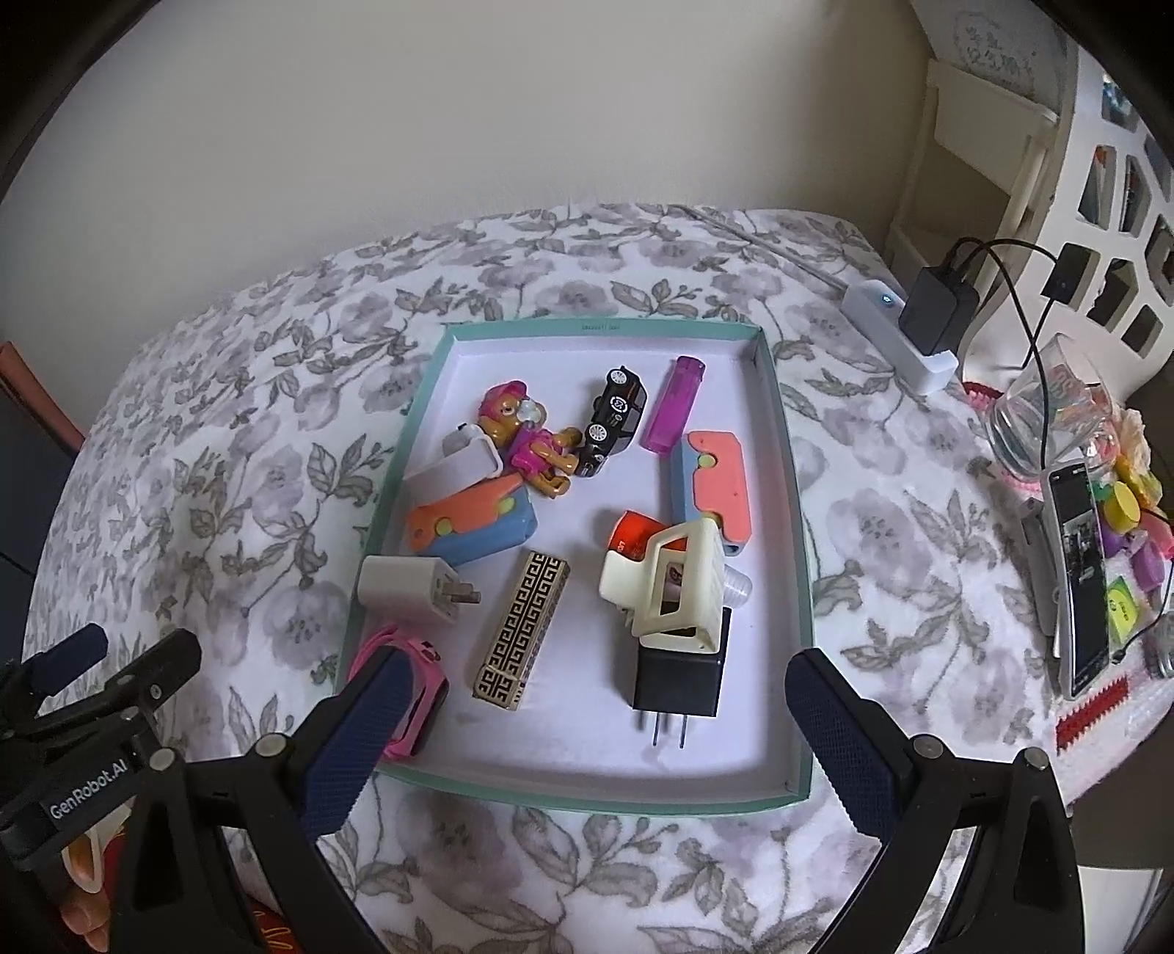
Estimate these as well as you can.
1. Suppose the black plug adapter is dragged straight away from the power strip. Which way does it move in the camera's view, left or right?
left
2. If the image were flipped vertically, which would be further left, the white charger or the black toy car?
the white charger
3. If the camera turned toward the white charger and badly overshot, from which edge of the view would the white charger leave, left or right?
right
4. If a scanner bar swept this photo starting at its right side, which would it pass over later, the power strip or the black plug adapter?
the black plug adapter
